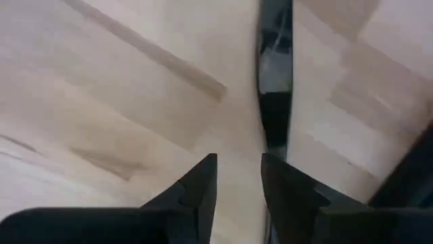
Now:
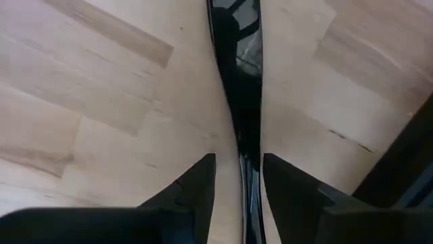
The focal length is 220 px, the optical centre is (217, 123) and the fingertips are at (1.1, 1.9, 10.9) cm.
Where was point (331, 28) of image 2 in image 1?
[343, 80]
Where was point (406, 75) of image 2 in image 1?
[399, 119]
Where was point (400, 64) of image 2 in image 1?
[395, 111]
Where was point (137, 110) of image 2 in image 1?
[194, 131]
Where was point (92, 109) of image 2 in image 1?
[162, 129]
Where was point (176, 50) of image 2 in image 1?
[229, 89]
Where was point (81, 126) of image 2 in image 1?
[152, 141]
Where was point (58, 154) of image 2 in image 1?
[130, 162]
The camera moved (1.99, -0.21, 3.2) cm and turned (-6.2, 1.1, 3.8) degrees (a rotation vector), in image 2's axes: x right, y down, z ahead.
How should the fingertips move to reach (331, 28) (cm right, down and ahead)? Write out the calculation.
Same point in image 1: (343, 80)
Lens distortion: small
Corrected for the turn = (343, 80) rotated by (6.2, -1.1, -3.8) degrees = (337, 47)
Shift in y = 47 - 28 = 19 px
Pixels from centre = 47 - 123 = -76 px
Depth = (focal length * move down - pixels from centre * move ahead) / shift = (220 * (-0.21) - (-76) * 3.2) / 19 = (-46.2 - (-243.2)) / 19 = 197 / 19 = 10.4 cm
Right of the camera = (x - centre x) * depth / focal length = (331 - 217) * 10.4 / 220 = 5.4 cm
Down from the camera = (y - centre y) * depth / focal length = (28 - 123) * 10.4 / 220 = -4.5 cm
From the fingertips = (right, down, depth) - fingertips = (5.4, -4.5, 10.4) - (1.1, 1.9, 10.9) = (4.3, -6.4, -0.5) cm
Between the fingers? no
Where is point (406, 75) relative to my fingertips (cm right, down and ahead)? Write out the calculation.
Same point in image 1: (399, 119)
Lens distortion: small, but there's too little parallax to triangulate reliably
Depth ~ 10.6 cm
Right of the camera = (x - centre x) * depth / focal length = (406 - 217) * 10.6 / 220 = 9.1 cm
Down from the camera = (y - centre y) * depth / focal length = (75 - 123) * 10.6 / 220 = -2.3 cm
From the fingertips = (right, down, depth) - fingertips = (9.1, -2.3, 10.6) - (1.1, 1.9, 10.9) = (8.0, -4.2, -0.3) cm
Between the fingers? no
